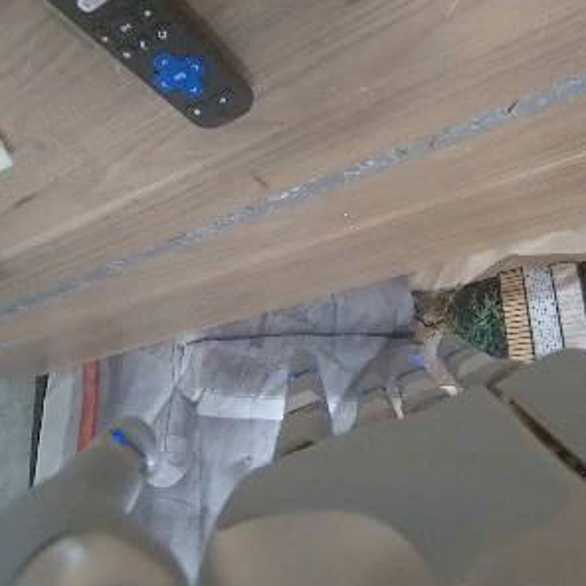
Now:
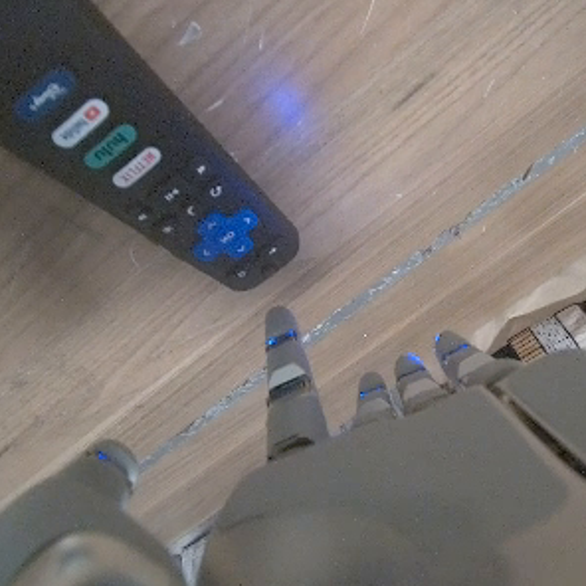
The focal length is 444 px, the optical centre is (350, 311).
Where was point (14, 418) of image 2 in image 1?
[39, 172]
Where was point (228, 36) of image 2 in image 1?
out of view
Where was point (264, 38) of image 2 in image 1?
out of view
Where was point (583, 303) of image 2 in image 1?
[580, 263]
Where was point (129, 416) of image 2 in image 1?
[130, 206]
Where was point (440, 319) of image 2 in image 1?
[429, 228]
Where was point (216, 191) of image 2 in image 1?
[163, 34]
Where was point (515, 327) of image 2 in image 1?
[511, 264]
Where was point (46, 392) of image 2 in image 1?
[61, 161]
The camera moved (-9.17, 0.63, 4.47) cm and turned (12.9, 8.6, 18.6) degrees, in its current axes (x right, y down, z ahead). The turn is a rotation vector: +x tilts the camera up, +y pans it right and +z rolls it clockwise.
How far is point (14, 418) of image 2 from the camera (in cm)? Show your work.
Same point in image 1: (39, 172)
Lens distortion: small, but non-square pixels can throw off triangulation
Depth by eye ≈ 23.1 cm
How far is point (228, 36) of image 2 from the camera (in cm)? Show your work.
Same point in image 1: out of view, so can't triangulate
Depth by eye ≈ 13.8 cm
